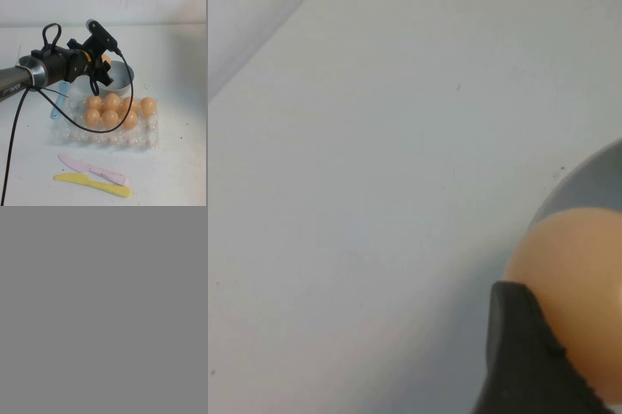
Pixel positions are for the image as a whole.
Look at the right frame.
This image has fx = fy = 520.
Which is farther away in this picture, the egg at pixel 602,294 or the spot at pixel 391,308? -> The spot at pixel 391,308
Which one is deeper in the image, the spot at pixel 512,160 or the spot at pixel 522,398? -> The spot at pixel 512,160
How far into the scene is the spot at pixel 573,133, counting from the camera? -> About 245 millimeters
